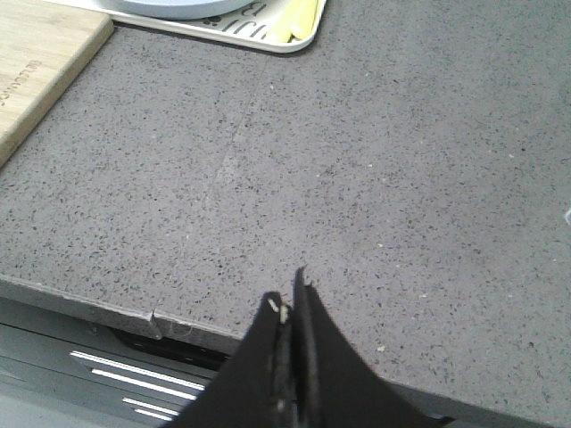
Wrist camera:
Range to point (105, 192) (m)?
0.327 meters
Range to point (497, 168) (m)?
0.355 meters
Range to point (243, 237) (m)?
0.305 meters
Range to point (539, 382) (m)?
0.259 meters
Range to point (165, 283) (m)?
0.284 meters
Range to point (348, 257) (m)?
0.300 meters
